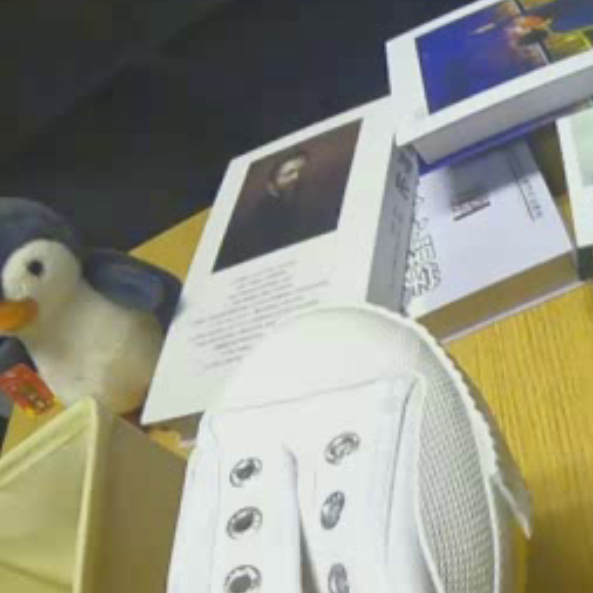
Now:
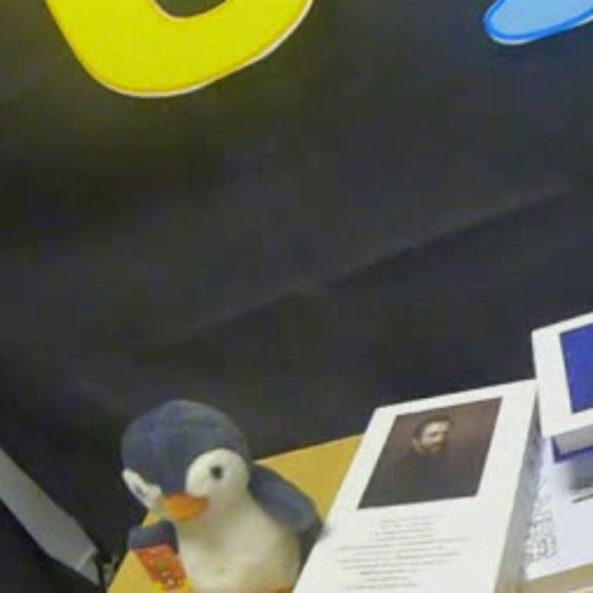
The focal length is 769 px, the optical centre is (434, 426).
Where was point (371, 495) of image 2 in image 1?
[226, 255]
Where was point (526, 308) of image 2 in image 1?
[388, 34]
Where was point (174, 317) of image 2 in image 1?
[12, 128]
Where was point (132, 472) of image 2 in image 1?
out of view
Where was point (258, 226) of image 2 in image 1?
[72, 9]
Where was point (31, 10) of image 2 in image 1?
out of view
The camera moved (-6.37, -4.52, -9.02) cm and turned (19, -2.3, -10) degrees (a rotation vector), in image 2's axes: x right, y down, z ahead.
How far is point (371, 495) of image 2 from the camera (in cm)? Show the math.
Match in image 1: (226, 255)
Lens distortion: too large to triangulate
Estimated depth ≈ 63.8 cm
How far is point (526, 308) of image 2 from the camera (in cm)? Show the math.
Match in image 1: (388, 34)
Lens distortion: too large to triangulate
Estimated depth ≈ 85.5 cm
